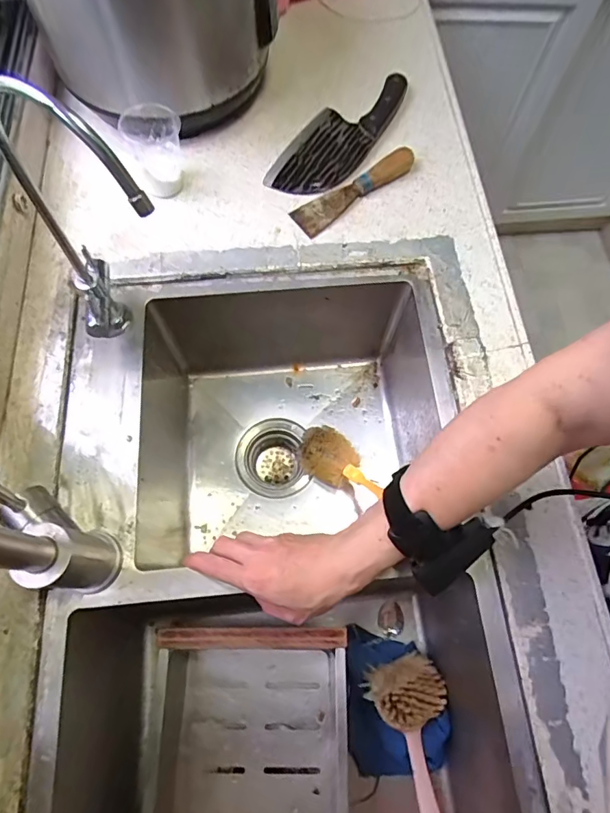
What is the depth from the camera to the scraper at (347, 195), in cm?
59.6
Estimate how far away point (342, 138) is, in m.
0.628
